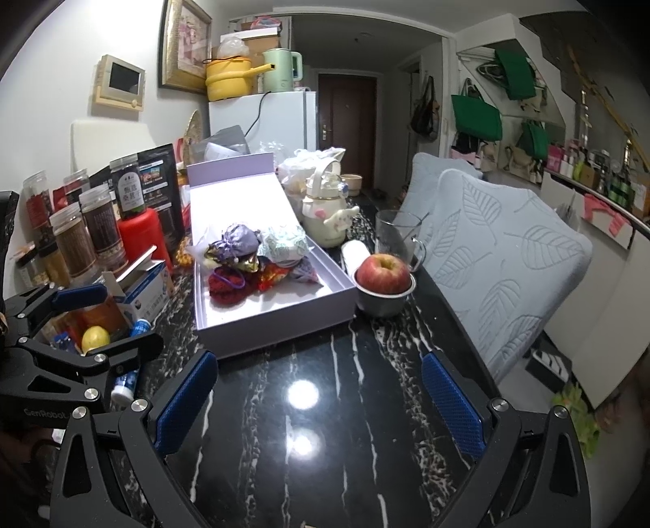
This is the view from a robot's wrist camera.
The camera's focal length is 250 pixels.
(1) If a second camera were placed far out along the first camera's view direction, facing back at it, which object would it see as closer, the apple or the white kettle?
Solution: the white kettle
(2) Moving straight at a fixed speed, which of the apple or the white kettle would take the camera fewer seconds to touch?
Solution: the apple
